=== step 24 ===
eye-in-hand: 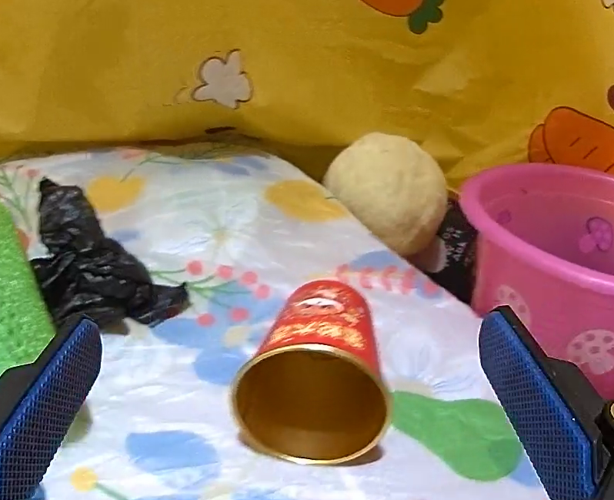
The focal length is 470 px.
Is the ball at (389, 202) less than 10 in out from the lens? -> no
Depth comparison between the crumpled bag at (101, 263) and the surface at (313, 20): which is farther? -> surface at (313, 20)
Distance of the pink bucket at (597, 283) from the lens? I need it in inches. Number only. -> 8.7
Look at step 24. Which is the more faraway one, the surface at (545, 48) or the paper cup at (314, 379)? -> surface at (545, 48)
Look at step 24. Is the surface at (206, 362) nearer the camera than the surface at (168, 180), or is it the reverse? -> surface at (206, 362)
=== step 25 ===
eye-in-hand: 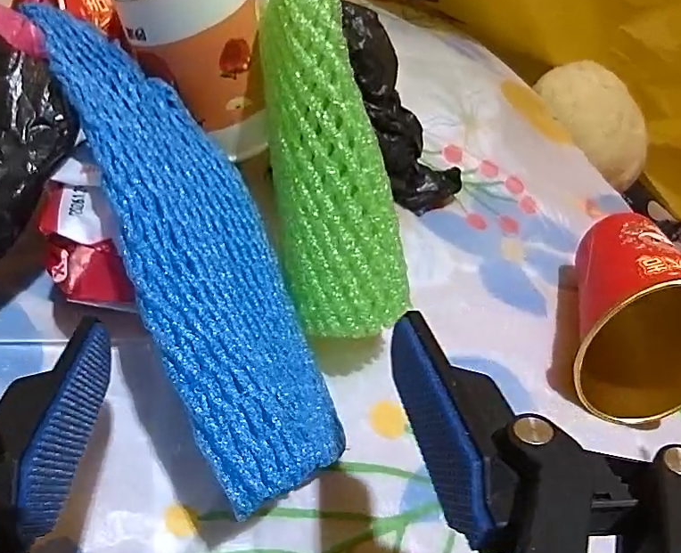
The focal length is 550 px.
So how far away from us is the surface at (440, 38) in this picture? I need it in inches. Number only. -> 16.3
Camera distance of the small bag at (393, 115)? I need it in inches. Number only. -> 9.6
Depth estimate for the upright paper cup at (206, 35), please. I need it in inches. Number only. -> 7.2
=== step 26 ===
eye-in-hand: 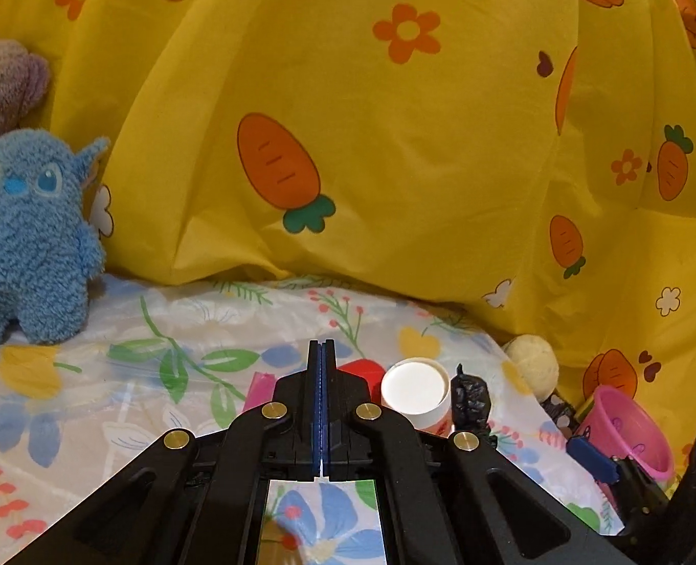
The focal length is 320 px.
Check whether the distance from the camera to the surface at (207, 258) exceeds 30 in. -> no
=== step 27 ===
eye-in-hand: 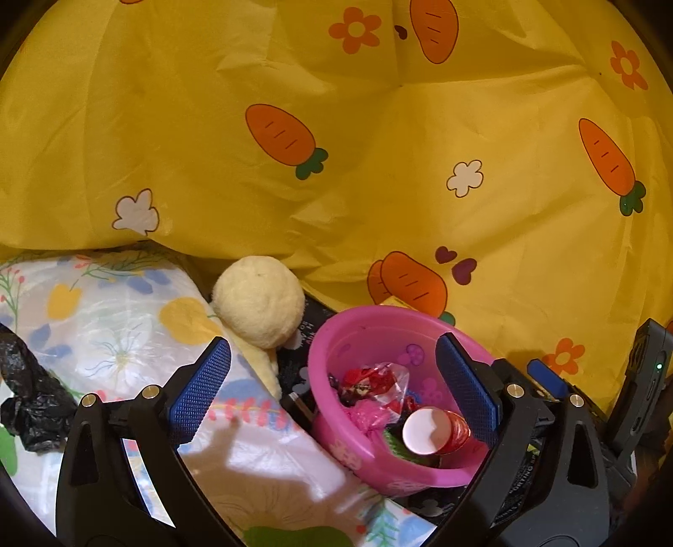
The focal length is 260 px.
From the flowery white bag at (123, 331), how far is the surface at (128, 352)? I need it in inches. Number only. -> 1.1
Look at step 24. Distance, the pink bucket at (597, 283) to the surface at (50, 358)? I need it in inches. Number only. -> 9.8
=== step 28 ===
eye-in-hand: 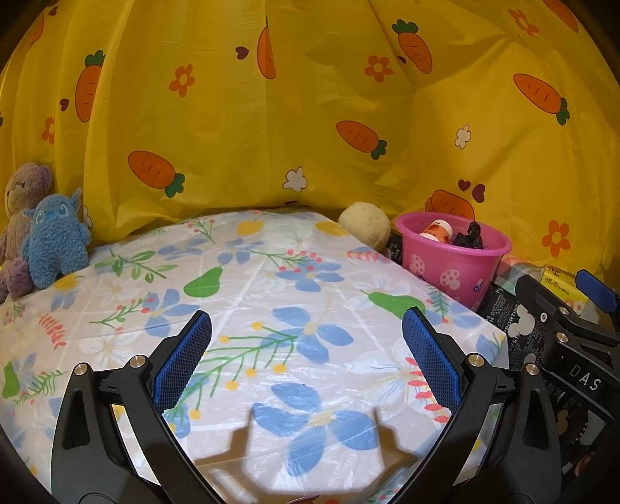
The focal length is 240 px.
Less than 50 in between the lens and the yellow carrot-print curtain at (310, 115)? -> yes
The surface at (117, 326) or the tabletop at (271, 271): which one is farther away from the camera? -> tabletop at (271, 271)
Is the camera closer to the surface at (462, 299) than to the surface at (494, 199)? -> yes
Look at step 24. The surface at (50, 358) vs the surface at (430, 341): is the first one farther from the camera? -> no
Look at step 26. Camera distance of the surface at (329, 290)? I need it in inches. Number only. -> 16.3
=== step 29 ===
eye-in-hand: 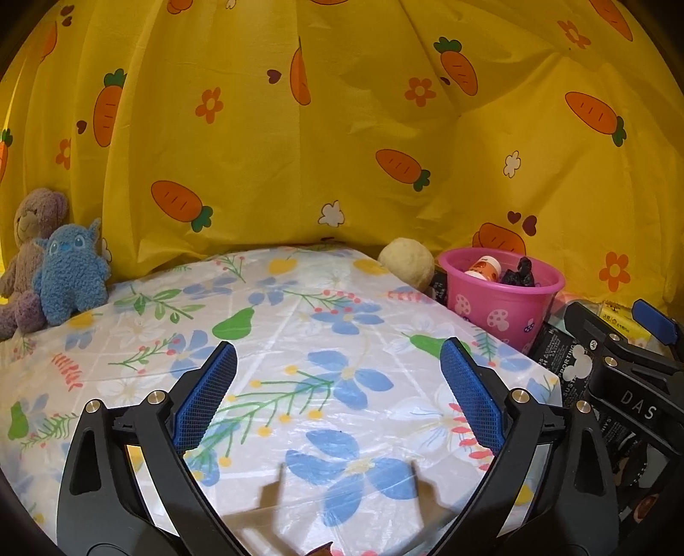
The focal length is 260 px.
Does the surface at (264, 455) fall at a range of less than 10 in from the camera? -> yes
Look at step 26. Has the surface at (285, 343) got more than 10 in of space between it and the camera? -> yes
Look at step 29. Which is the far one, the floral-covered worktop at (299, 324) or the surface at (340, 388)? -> floral-covered worktop at (299, 324)
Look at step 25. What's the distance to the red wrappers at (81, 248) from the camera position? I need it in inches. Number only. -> 5.4
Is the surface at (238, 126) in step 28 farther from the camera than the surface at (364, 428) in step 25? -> yes
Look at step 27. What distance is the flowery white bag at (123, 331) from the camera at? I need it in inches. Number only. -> 7.7
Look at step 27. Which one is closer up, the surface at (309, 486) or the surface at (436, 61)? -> surface at (309, 486)
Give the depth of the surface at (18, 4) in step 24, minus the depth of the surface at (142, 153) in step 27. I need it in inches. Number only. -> 5.2
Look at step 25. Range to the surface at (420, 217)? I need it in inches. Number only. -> 10.6
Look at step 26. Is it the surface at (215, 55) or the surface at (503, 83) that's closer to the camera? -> surface at (215, 55)
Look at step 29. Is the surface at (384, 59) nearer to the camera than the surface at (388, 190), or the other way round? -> surface at (384, 59)
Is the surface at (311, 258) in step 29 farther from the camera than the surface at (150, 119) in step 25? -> yes
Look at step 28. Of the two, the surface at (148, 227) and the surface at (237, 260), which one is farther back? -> surface at (148, 227)
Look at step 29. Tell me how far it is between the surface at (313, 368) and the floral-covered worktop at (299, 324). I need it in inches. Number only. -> 3.7
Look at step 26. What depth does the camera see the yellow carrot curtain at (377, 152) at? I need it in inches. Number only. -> 13.2
